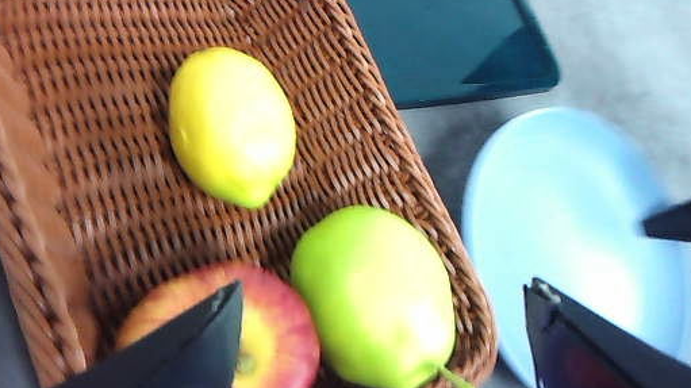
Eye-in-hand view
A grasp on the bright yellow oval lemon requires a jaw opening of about six centimetres.
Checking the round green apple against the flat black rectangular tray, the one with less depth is the round green apple.
